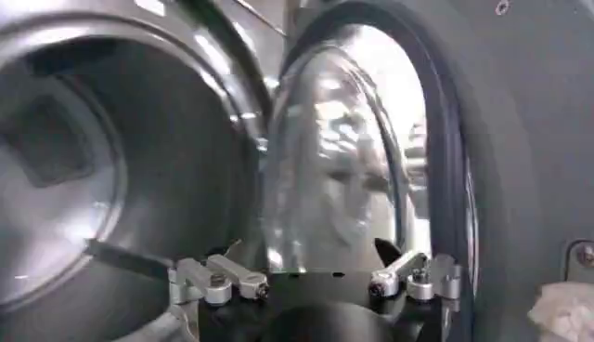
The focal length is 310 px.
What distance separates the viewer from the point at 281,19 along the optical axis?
25.05 inches

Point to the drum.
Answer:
(93, 166)
